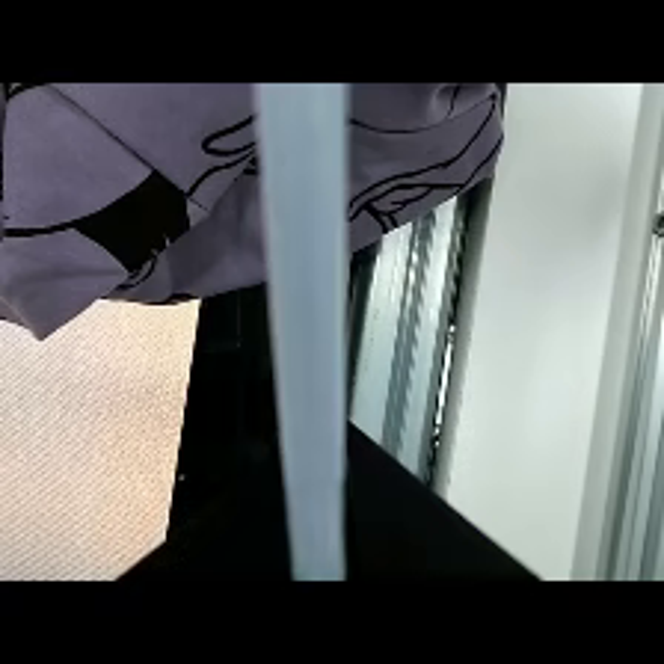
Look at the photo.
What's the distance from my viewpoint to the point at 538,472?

11.8 inches

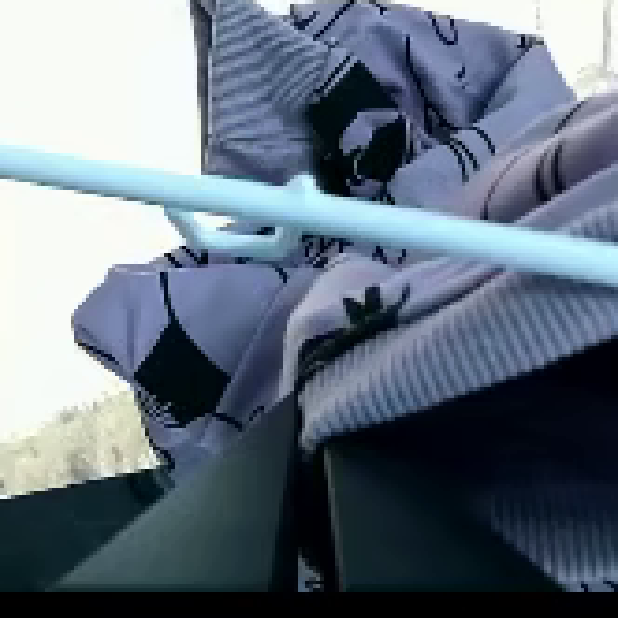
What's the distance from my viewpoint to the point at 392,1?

14.8 inches

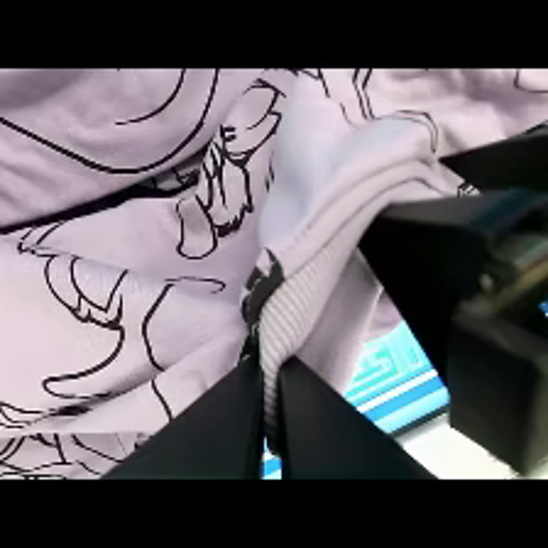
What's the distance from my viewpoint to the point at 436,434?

15.2 inches

